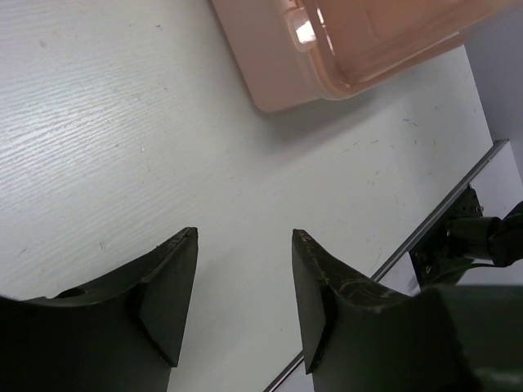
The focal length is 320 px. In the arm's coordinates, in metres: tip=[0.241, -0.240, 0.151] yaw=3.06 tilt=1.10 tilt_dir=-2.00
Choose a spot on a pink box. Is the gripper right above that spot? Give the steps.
Pink box: at (327, 57)
Spot straight below the gripper: (157, 233)
Gap right in the picture: about 0.075 m
Gap up in the picture: about 0.118 m
Picture right, in the arm's axes = (cos(yaw), sin(yaw)) = (cos(3.06), sin(3.06)) = (-0.997, 0.082)
Picture up, in the arm's axes = (-sin(yaw), cos(yaw)) = (-0.082, -0.997)
Move = gap right * picture right + gap up * picture up = 0.075 * (-0.997, 0.082) + 0.118 * (-0.082, -0.997) = (-0.084, -0.111) m
Target = tip + move = (0.241, -0.240) + (-0.084, -0.111) = (0.157, -0.351) m
Distance to move = sqrt((-0.084)^2 + (-0.111)^2) = 0.139 m
Lined up (within 0.02 m)? 0.139 >= 0.02, so no
